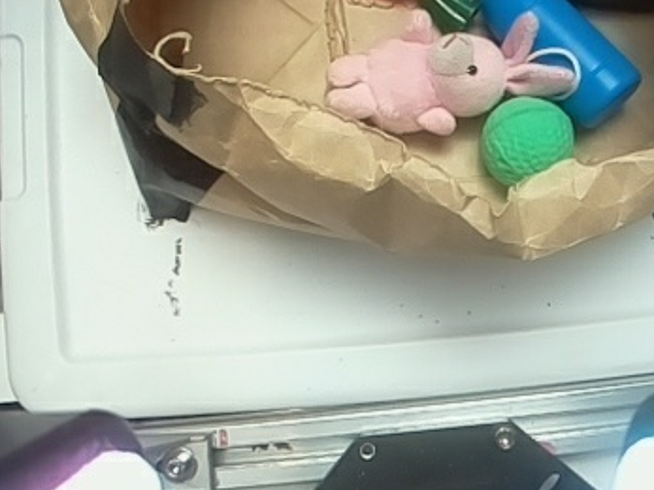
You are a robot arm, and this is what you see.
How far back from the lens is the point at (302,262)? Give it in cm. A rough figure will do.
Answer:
28
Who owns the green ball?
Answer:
Can't tell from the photo
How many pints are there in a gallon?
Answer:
Eight pints
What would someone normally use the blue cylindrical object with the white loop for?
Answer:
It looks like a bottle, which is normally used for holding and carrying drinks.
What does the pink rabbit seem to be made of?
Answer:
Soft plush fabric
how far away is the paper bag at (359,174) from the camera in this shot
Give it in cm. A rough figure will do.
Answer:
18
